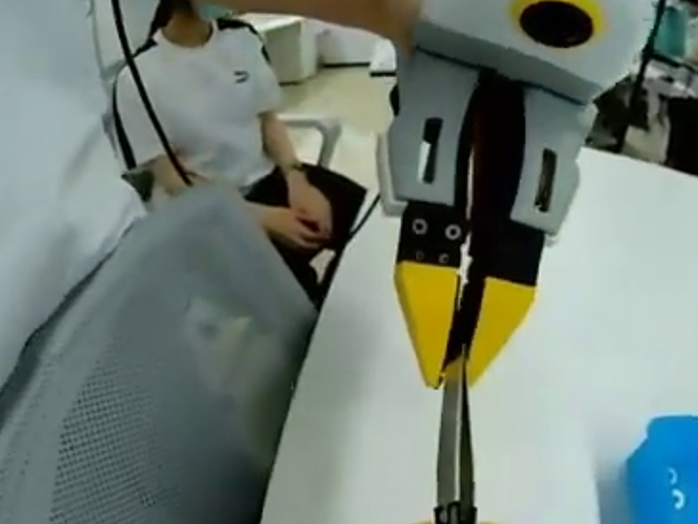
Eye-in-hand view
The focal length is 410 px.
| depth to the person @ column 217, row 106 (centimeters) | 83.2 |
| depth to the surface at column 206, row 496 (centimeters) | 24.6 |
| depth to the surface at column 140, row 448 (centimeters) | 22.3 |
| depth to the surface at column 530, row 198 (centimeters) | 13.9 |
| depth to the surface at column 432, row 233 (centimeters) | 14.0 |
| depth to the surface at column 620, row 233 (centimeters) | 43.4 |
